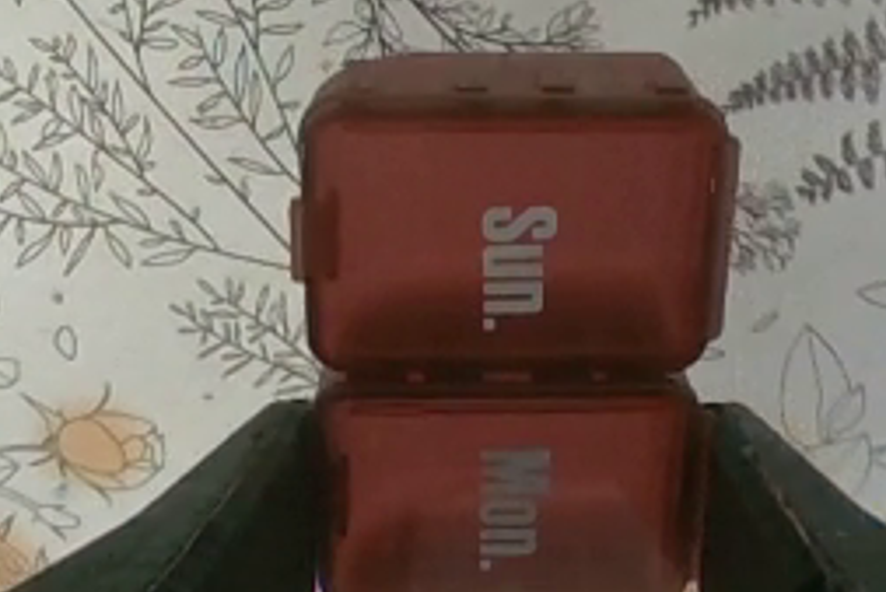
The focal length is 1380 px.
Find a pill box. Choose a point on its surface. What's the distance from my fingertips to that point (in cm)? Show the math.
Where the fingertips would meet: pixel (498, 442), depth ≈ 14.9 cm
Pill box: pixel (506, 211), depth ≈ 12.5 cm
Ahead = object depth - fingertip depth = 12.5 - 14.9 = -2.4 cm
Right of the fingertips ≈ 0.1 cm
Down from the fingertips ≈ -2.4 cm
Straight-line distance = sqrt(ahead^2 + right^2 + down^2) = sqrt((-2.4)^2 + 0.1^2 + (-2.4)^2) = 3.4 cm
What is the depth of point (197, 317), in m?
0.243
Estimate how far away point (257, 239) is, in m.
0.239
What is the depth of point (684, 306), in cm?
13.0
